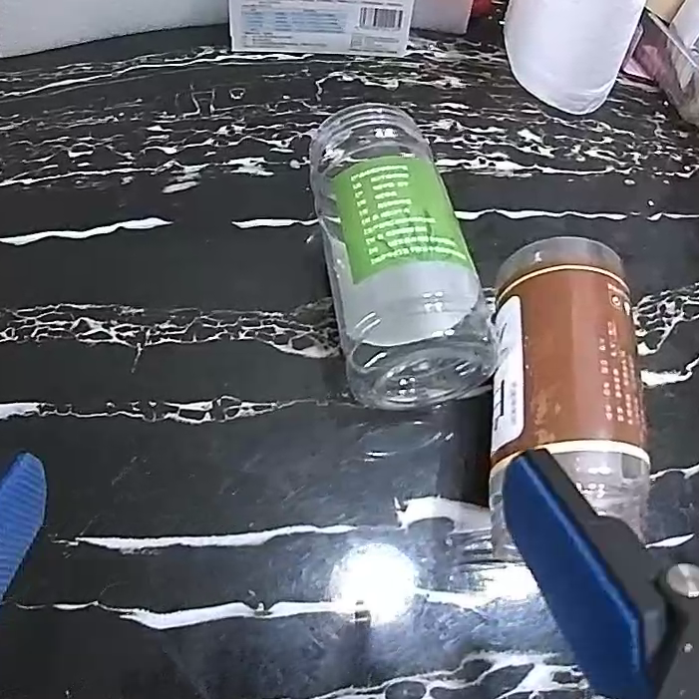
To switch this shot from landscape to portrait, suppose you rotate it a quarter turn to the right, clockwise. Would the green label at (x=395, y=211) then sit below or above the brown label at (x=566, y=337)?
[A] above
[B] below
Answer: A
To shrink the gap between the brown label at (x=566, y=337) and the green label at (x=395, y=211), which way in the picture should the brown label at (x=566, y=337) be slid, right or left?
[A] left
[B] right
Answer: A
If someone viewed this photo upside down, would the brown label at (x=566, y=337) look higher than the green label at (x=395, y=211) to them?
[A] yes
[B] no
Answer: A
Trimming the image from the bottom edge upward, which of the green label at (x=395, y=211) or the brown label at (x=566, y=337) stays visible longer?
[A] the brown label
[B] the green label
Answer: B
